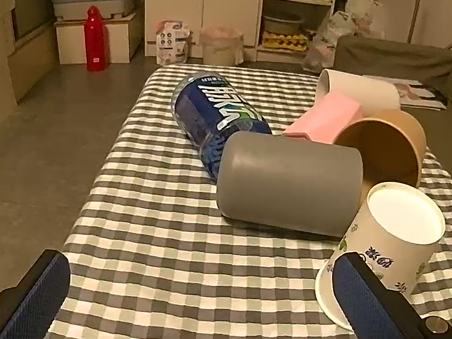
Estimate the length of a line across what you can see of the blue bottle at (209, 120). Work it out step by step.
Physical size ≈ 6.2 cm
Edges: (189, 138), (240, 95)
Apparent size = √((240 − 189)² + (138 − 95)²) = 67 px
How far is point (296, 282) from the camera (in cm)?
22.0
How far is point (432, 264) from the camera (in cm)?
22.5
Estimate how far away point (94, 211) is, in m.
0.265
